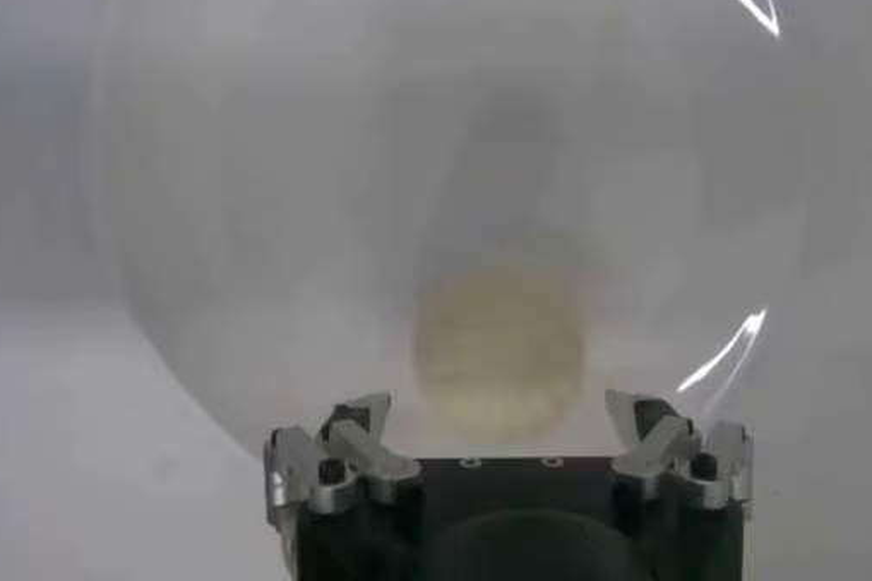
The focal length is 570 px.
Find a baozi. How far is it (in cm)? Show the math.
Location: (499, 353)
Edges: (499, 268), (499, 441)
Span in the image = 441 - 268 = 173 px
Actual span ≈ 8.3 cm
Distance = focal length × actual span / span in the image = 570 × 8.3 / 173 = 27.3 cm
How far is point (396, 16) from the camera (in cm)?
24.4
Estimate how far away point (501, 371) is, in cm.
27.1
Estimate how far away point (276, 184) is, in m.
0.240
